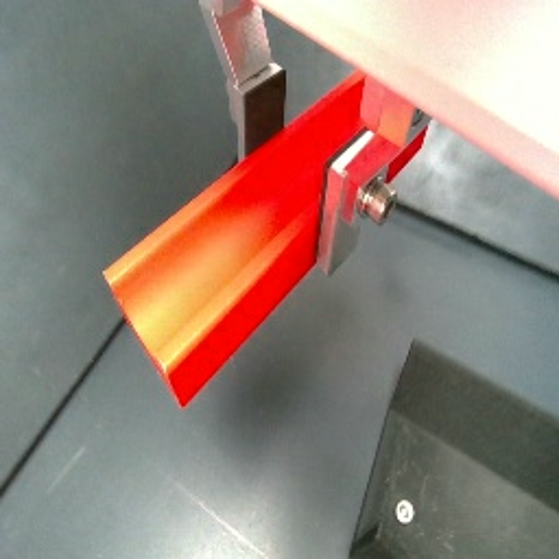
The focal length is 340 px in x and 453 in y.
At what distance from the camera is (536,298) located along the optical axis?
0.933ft

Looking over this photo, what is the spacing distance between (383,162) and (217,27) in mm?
72

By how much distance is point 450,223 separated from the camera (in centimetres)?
30.9

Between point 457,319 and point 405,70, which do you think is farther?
point 457,319

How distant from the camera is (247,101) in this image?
14.0cm

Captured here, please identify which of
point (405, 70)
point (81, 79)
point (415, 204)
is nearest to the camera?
point (405, 70)

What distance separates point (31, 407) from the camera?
23.3 centimetres

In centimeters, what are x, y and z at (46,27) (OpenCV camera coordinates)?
(-16.6, -14.0, 24.9)

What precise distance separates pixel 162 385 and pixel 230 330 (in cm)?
15.4

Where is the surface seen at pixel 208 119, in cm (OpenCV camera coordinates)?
(-6.3, -12.1, 33.6)

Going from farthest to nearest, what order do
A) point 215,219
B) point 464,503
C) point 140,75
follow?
point 140,75
point 464,503
point 215,219

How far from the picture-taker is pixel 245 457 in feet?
0.76

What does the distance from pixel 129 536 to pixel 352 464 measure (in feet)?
0.48

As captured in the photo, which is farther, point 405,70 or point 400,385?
point 400,385

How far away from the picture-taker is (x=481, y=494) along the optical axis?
8.36 inches

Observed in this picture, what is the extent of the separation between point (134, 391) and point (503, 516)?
25.3 cm

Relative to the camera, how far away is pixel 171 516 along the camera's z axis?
21.7cm

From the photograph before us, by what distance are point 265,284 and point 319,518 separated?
143 mm

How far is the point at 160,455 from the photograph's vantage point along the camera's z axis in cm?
23.4

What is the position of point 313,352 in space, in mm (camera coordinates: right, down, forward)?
(31, 41, 266)

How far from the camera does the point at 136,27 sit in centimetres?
29.1

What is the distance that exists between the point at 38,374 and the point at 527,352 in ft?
1.19
